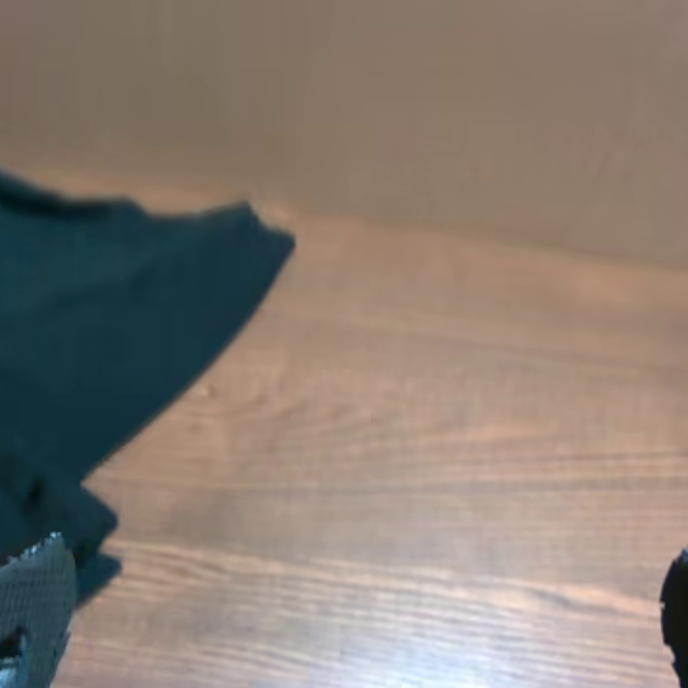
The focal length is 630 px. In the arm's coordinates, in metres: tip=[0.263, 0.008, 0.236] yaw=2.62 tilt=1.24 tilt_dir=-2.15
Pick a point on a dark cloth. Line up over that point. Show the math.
Dark cloth: pixel (70, 300)
Going straight down, the gripper lands: below the image
Gap right in the image ≈ -0.179 m
Gap up in the image ≈ 0.292 m
Image right, in the arm's axes = (cos(yaw), sin(yaw)) = (cos(2.62), sin(2.62)) = (-0.867, 0.498)
Image up, in the arm's axes = (-sin(yaw), cos(yaw)) = (-0.498, -0.867)
Move = gap right · image right + gap up · image up = -0.179 · (-0.867, 0.498) + 0.292 · (-0.498, -0.867) = (0.010, -0.342) m
New position = tip + move = (0.263, 0.008) + (0.010, -0.342) = (0.273, -0.334) m
Length of the move = √(0.010² + (-0.342)²) = 0.342 m
Lined up to begin with (within 0.02 m)? 0.342 ≥ 0.02, so no
